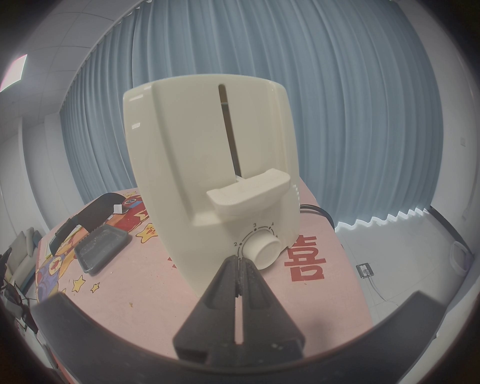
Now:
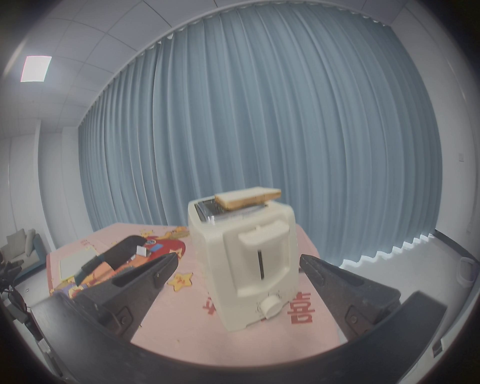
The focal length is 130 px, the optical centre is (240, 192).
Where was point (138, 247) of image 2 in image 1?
[115, 205]
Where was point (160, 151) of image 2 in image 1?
hidden
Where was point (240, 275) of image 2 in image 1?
[192, 171]
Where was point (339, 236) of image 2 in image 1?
[335, 197]
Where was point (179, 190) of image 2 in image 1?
hidden
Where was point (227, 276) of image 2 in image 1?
[164, 171]
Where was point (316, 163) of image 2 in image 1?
[313, 116]
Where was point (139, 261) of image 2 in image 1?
[115, 219]
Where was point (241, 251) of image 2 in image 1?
[189, 115]
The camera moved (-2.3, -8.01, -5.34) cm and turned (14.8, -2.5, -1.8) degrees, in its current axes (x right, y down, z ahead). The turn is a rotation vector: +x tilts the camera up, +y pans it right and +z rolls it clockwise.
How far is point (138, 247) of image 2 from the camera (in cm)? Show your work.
Match in image 1: (115, 205)
Lens distortion: too large to triangulate
Depth by eye ≈ 34.2 cm
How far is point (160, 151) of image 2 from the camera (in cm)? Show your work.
Match in image 1: hidden, so can't triangulate
Depth by eye ≈ 107.2 cm
